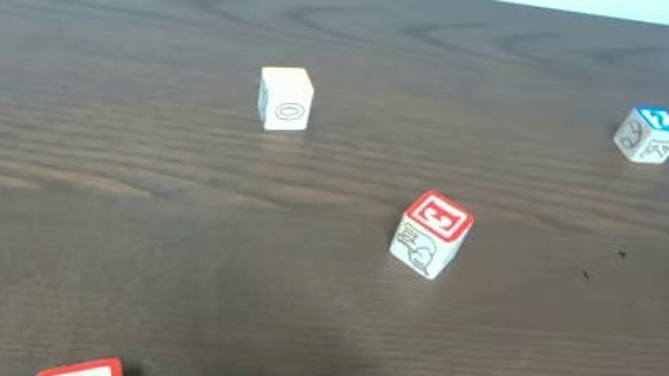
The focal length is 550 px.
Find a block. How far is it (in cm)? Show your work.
Location: (437, 221)
Opposite edges: (408, 265), (451, 201)
Span in pixels = sqrt((451 - 408)**2 + (265 - 201)**2) = 77 px
True span ~ 4.2 cm
Distance from the camera = focal length * true span / span in pixels = 550 * 4.2 / 77 = 30.0 cm
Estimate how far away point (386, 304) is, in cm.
28.5
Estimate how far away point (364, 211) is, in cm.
33.2
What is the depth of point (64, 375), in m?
0.202
